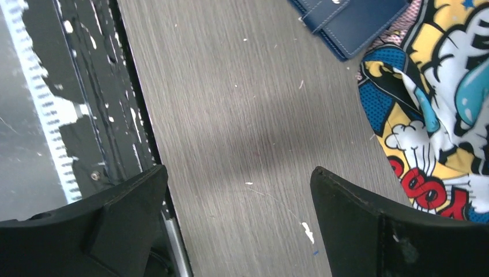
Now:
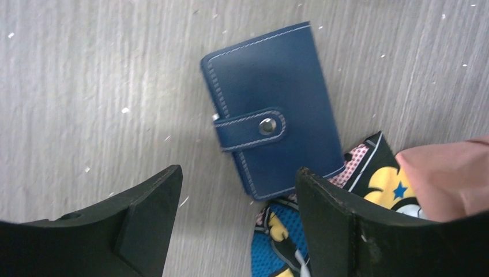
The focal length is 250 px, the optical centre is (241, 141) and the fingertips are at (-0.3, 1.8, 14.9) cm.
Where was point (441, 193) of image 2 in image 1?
out of view
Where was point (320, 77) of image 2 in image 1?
out of view
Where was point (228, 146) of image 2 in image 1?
[316, 26]
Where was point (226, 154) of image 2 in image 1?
[316, 36]
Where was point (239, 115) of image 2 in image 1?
[316, 2]
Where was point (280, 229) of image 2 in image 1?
[375, 64]
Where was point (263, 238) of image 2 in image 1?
[367, 86]
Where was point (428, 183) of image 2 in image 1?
out of view
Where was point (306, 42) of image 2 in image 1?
out of view
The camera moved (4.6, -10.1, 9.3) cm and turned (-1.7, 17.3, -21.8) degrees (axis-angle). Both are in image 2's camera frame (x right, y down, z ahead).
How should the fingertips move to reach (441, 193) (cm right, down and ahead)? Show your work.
Same point in image 1: out of view, so can't triangulate
Estimated depth ≈ 17.3 cm
Right of the camera ≈ 14.0 cm
Down from the camera ≈ 3.6 cm
From the fingertips = (right, down, depth) - fingertips = (14.0, 3.6, 17.3) - (-0.3, 1.8, 14.9) = (14.3, 1.8, 2.4) cm
Would closing now pinch that exact spot? no
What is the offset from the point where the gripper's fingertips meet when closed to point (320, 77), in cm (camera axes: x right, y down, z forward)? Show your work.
Same point in image 1: out of view, so can't triangulate
Estimated depth ≈ 16.2 cm
Right of the camera = (x - centre x) × depth / focal length = (320 - 241) × 16.2 / 250 = 5.1 cm
Down from the camera = (y - centre y) × depth / focal length = (77 - 141) × 16.2 / 250 = -4.1 cm
From the fingertips = (right, down, depth) - fingertips = (5.1, -4.1, 16.2) - (-0.3, 1.8, 14.9) = (5.4, -5.9, 1.3) cm
Would closing now pinch that exact spot? no
